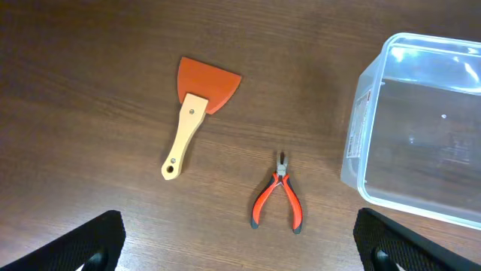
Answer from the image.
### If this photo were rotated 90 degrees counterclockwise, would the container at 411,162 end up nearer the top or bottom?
top

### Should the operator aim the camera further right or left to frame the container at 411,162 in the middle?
right

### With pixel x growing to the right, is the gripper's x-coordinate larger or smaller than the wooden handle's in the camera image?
larger

